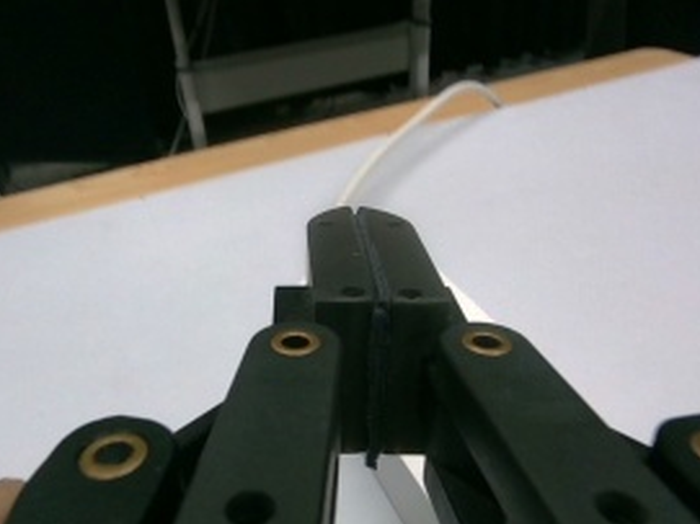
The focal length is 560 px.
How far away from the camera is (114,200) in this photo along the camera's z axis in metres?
0.443

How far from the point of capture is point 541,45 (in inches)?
110.71

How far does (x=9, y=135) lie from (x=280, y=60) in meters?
0.969

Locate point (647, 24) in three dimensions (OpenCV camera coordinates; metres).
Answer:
(0.708, -0.568, 1.401)

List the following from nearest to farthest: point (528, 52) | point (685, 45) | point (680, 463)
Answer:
point (680, 463) → point (685, 45) → point (528, 52)

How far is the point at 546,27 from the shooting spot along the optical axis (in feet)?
9.112

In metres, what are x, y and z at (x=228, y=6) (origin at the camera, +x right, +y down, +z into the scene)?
(-0.436, -0.912, 2.004)

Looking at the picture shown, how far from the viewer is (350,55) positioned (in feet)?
6.229

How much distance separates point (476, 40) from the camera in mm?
2662

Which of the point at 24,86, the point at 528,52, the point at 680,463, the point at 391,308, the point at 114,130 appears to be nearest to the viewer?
the point at 680,463

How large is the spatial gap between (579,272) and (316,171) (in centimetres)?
20.3

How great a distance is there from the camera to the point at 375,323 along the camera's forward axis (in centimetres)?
8.4

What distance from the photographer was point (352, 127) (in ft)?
1.711

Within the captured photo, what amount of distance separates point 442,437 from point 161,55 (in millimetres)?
2041

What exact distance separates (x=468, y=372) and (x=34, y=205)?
469 mm

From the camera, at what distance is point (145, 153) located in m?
2.026

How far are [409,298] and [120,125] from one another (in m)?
2.101

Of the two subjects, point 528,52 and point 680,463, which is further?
point 528,52

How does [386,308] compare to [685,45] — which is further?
[685,45]

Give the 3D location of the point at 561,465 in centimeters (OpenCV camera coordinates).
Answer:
(2.1, 2.1, 5.7)

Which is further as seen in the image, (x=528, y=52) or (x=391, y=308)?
(x=528, y=52)

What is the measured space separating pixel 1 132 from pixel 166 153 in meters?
0.550

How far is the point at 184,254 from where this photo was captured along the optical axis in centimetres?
34.3
